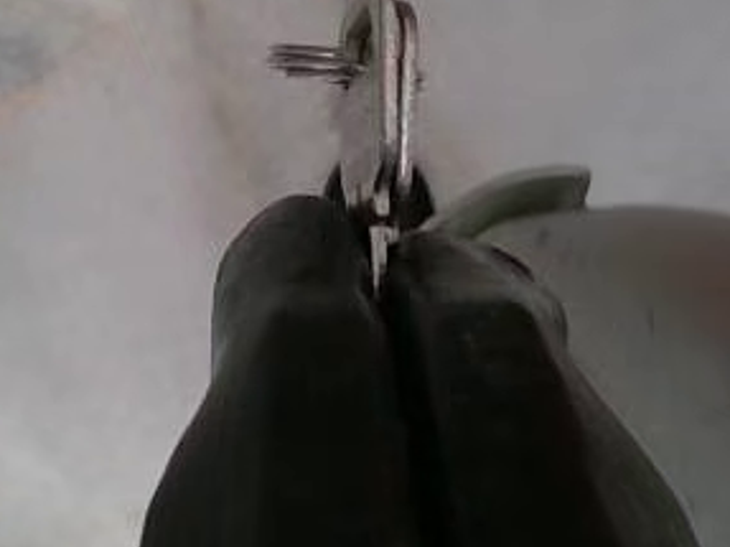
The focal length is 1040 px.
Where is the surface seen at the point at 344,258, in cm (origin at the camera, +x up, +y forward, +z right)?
(0.1, 8.3, -0.2)

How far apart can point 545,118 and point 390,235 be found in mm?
555

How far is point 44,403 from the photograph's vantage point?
64.9 cm

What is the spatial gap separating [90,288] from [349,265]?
581mm

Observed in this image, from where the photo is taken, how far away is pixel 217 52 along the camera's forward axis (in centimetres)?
61.2

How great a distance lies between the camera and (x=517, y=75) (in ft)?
2.035

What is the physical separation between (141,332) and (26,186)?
115mm

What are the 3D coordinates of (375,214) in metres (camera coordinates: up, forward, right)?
(0.005, 0.092, 0.001)

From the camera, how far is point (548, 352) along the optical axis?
7.0 cm

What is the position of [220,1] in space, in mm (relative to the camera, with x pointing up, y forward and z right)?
(164, 607, -88)

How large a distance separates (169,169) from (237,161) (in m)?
0.043

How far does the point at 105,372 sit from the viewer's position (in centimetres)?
64.6

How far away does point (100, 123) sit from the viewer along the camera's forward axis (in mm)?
618

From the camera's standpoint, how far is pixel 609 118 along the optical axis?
2.057ft

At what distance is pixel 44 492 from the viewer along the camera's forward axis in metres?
0.659

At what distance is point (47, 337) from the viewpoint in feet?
2.104

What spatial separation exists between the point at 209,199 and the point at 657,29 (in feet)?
0.946
